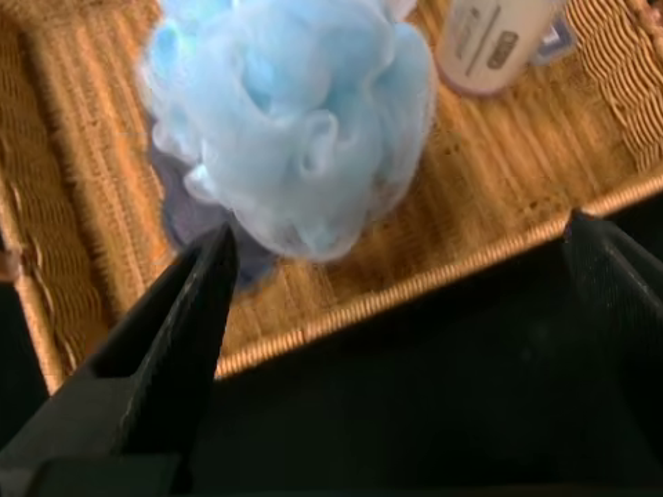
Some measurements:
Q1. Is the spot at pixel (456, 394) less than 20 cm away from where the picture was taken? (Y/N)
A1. N

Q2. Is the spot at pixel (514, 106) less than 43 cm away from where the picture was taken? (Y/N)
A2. Y

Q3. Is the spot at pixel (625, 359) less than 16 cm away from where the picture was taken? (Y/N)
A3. Y

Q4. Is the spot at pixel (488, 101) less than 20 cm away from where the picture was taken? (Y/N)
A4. N

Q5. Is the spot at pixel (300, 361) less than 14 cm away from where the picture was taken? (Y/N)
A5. N

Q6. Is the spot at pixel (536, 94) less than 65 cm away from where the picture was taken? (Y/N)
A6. Y

